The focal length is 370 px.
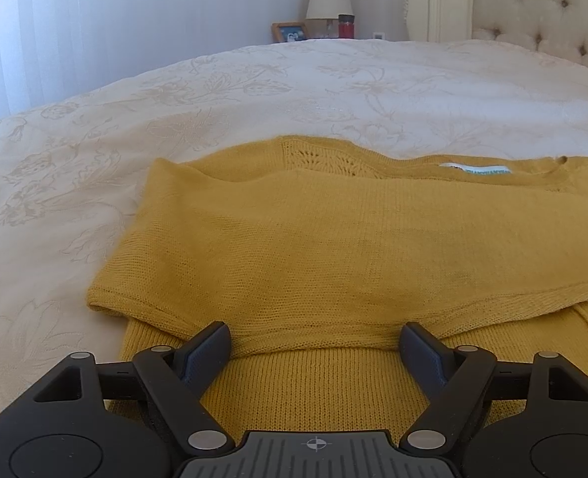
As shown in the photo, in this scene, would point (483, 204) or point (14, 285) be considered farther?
point (483, 204)

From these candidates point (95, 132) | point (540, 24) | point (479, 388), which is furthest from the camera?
point (540, 24)

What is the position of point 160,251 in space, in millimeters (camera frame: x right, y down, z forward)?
(-62, 5, 166)

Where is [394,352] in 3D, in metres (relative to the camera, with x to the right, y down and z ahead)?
(0.037, 0.042, 0.130)

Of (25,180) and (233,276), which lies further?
(25,180)

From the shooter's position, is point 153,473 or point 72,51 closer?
point 153,473

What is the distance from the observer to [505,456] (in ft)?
0.161

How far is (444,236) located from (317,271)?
0.227 ft

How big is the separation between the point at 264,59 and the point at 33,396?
594mm

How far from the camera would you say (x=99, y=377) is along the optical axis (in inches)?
3.32

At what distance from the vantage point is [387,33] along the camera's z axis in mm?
1404

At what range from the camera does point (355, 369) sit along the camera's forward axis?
12.5 centimetres

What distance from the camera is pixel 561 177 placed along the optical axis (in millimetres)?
239

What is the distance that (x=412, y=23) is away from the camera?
1237 millimetres

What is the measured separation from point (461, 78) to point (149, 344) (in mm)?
561

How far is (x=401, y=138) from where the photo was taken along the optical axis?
0.296m

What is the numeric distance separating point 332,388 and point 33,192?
27.1 cm

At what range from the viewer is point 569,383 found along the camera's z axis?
70mm

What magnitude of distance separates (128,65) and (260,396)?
52.03 inches

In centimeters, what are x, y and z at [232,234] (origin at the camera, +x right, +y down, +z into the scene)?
(-3.1, -0.2, 18.5)

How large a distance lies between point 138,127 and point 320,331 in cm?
26.5

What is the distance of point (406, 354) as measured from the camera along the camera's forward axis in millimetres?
121

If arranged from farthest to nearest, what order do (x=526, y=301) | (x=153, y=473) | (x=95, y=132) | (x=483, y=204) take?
1. (x=95, y=132)
2. (x=483, y=204)
3. (x=526, y=301)
4. (x=153, y=473)
